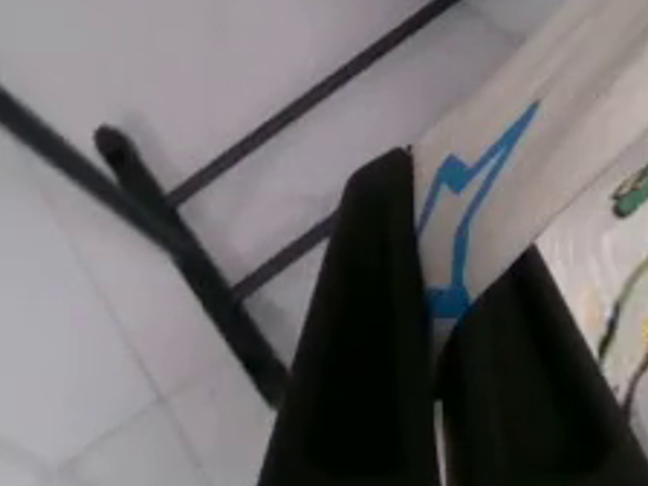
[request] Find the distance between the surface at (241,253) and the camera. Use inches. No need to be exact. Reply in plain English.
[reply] Approximately 43 in.
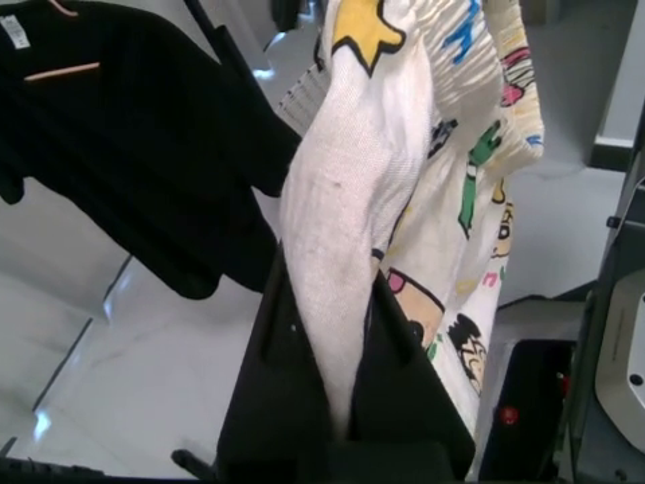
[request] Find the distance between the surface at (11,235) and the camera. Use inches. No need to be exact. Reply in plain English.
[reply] Approximately 48 in.
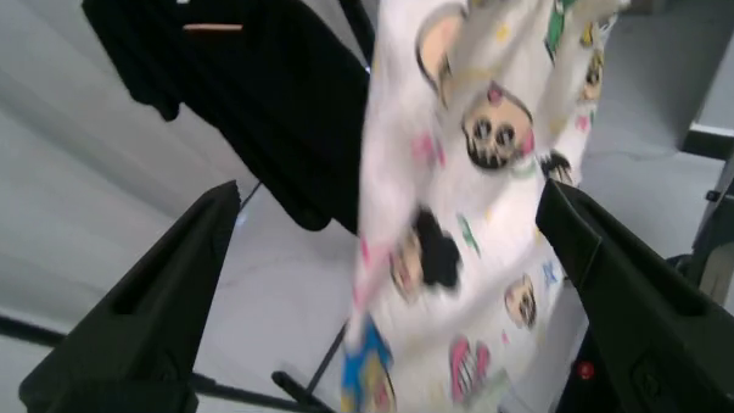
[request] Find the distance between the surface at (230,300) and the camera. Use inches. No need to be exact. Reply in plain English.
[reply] Approximately 56 in.
